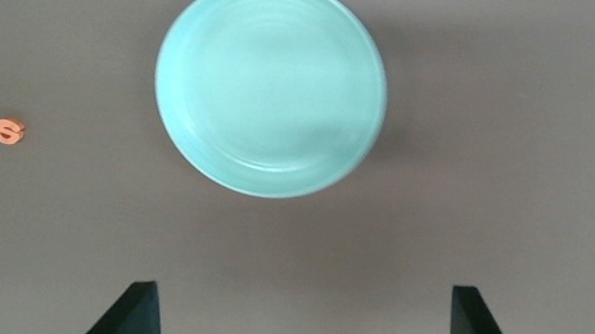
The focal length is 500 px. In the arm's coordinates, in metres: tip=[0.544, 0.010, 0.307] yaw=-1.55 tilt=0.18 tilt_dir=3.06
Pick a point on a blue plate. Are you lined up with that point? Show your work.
Blue plate: at (271, 90)
Going straight down, the gripper lands at: (332, 85)
Error right in the picture: about -0.056 m
Error up in the picture: about -0.004 m
Picture right, in the arm's axes = (cos(yaw), sin(yaw)) = (cos(-1.55), sin(-1.55)) = (0.021, -1.000)
Picture up, in the arm's axes = (-sin(yaw), cos(yaw)) = (1.000, 0.021)
Move = error right * picture right + error up * picture up = -0.056 * (0.021, -1.000) + (-0.004) * (1.000, 0.021) = (-0.005, 0.056) m
Target = tip + move = (0.544, 0.010) + (-0.005, 0.056) = (0.539, 0.066) m
Distance to move = sqrt((-0.005)^2 + 0.056^2) = 0.056 m
Lined up (within 0.02 m)? 0.056 >= 0.02, so no
